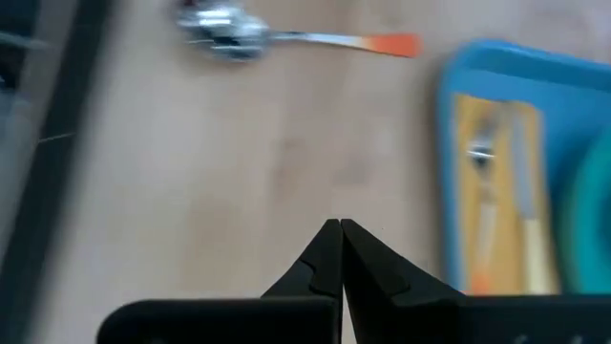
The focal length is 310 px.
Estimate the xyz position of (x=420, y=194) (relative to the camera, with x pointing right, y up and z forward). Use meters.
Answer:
(0.097, -0.016, 0.265)

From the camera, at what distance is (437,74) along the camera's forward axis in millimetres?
281

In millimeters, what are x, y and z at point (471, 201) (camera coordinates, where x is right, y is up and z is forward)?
(142, -22, 268)

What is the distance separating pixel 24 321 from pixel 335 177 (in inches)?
7.73

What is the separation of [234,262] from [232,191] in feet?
0.152

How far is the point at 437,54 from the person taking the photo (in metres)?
0.283

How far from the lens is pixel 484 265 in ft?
0.907

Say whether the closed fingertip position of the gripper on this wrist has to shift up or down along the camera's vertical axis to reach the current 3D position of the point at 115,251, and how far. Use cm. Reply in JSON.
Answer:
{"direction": "down", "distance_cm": 2.5}

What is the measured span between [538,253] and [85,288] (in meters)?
0.367

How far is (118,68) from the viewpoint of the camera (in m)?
0.183

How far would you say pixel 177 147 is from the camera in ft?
0.635

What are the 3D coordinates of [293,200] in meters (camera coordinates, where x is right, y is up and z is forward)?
(-0.010, -0.018, 0.221)

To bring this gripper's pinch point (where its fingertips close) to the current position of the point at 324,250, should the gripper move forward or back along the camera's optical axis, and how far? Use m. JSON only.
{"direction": "back", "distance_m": 0.029}

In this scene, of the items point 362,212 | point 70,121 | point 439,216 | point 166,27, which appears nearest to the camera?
point 70,121

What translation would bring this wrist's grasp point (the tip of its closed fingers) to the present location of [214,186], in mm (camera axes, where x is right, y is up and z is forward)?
(-71, 12, 91)

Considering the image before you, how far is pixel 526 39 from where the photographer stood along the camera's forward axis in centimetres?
33.3

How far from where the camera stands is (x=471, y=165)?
27.3cm

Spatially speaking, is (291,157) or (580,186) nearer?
(291,157)

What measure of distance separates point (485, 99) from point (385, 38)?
0.385 ft

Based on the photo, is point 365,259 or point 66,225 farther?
point 66,225

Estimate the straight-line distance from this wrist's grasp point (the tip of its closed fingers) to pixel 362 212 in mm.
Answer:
137

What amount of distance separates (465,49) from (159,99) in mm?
254

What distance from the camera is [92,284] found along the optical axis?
0.171 meters

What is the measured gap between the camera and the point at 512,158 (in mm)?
295

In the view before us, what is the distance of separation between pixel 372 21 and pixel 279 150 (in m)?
0.139

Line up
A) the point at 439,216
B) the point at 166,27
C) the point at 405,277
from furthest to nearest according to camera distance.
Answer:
the point at 439,216 → the point at 166,27 → the point at 405,277
